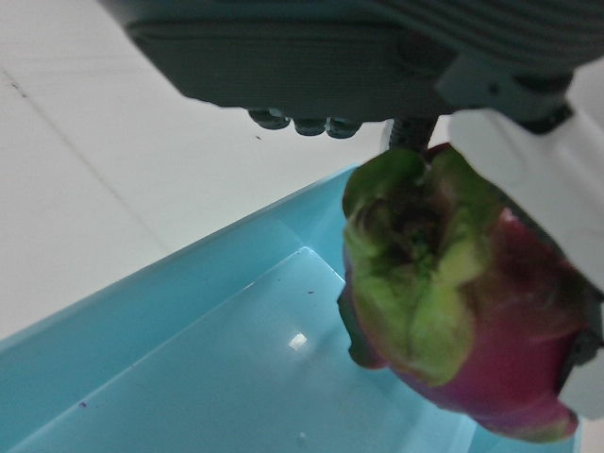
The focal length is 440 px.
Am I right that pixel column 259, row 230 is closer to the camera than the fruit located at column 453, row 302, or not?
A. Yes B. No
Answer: B
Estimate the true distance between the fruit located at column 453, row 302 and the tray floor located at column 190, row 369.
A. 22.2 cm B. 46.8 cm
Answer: A
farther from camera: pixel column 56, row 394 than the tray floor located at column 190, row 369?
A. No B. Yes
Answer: A
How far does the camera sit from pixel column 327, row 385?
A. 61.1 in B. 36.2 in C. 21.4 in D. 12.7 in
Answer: D
